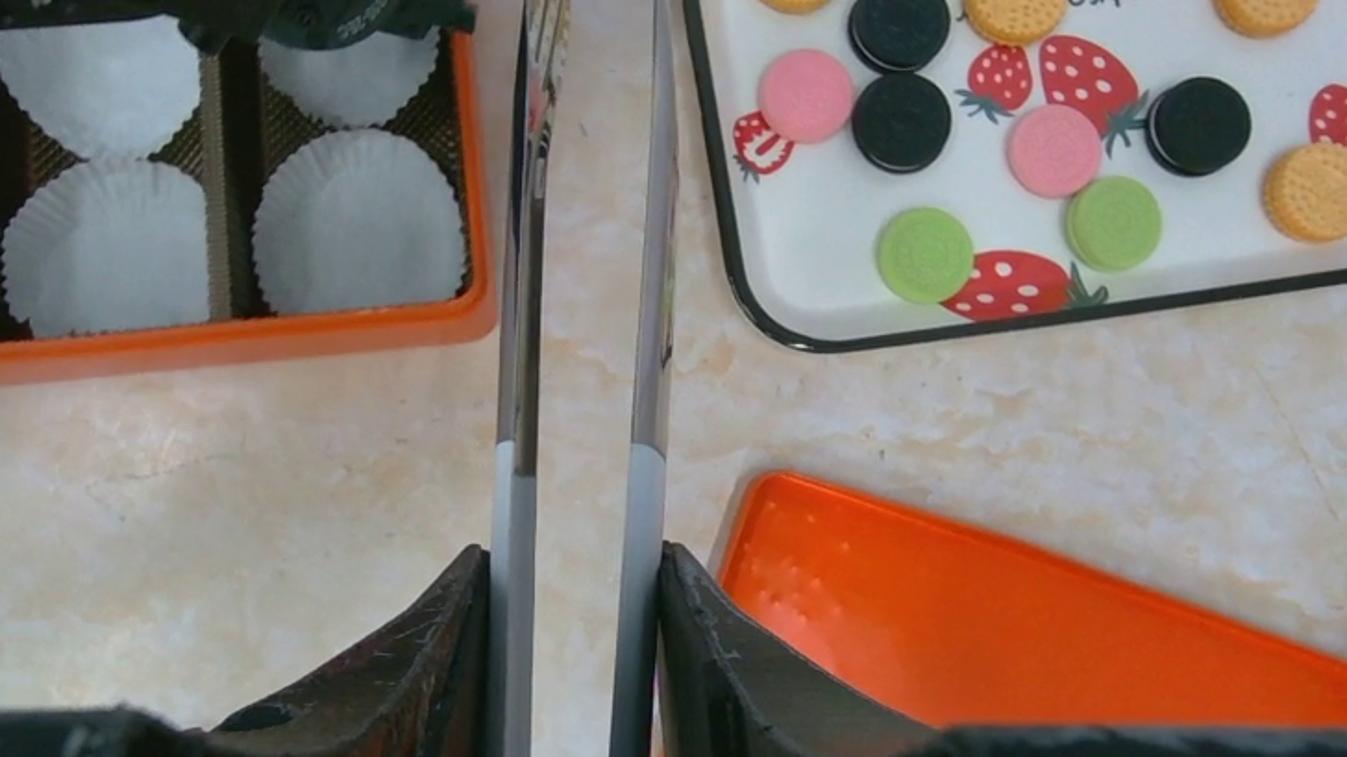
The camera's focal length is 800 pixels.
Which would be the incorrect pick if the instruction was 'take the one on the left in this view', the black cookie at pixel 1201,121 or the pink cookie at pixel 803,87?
the black cookie
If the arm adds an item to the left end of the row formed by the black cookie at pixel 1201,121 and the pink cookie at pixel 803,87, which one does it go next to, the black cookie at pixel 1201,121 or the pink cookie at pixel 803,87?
the pink cookie
